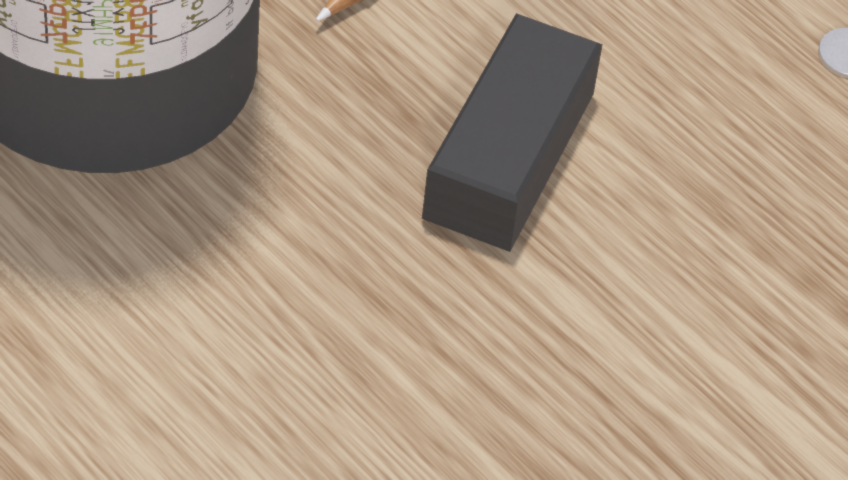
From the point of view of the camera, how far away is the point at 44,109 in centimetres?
77.5

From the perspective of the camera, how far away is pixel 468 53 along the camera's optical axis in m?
0.83

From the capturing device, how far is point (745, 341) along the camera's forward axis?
772 millimetres

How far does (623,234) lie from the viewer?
0.79 m

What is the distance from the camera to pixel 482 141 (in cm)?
77.9

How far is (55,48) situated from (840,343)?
8.95 inches

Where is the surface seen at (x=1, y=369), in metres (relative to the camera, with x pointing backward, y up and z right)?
(-0.749, -0.034, -0.112)

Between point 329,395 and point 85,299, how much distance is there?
0.07 metres

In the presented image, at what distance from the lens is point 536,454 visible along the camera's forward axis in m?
0.74

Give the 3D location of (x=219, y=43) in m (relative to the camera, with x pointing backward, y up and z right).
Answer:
(-0.774, 0.054, -0.056)

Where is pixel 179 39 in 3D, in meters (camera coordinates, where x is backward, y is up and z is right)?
(-0.759, 0.054, -0.066)

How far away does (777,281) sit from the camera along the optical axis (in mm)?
786

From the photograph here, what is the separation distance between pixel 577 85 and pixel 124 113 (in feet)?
0.42

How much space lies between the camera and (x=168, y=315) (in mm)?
764

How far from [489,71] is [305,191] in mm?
62

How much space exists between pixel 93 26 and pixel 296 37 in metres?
0.10

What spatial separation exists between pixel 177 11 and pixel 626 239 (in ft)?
0.47

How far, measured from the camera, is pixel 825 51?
83.9 cm
